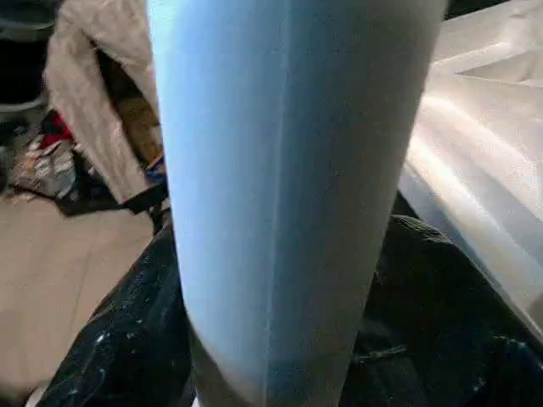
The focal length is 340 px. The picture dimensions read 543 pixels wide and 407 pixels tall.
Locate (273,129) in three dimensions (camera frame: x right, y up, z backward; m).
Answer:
(0.000, 0.010, -0.045)

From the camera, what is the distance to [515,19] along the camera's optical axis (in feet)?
1.45

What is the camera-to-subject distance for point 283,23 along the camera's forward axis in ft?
0.13

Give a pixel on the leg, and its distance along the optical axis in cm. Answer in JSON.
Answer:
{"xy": [280, 170], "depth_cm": 4.7}

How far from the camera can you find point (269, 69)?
0.04 metres

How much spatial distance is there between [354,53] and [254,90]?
1.3cm

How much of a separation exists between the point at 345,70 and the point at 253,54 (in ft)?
0.04

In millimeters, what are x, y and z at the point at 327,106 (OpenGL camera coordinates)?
(7, 13, -44)

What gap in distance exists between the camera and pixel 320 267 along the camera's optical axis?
0.06 metres

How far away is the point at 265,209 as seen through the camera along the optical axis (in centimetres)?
5.0

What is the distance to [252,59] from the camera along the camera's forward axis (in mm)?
41

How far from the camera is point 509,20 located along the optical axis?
0.44m

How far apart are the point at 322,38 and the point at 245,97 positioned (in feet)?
0.04

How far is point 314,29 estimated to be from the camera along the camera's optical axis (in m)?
0.04
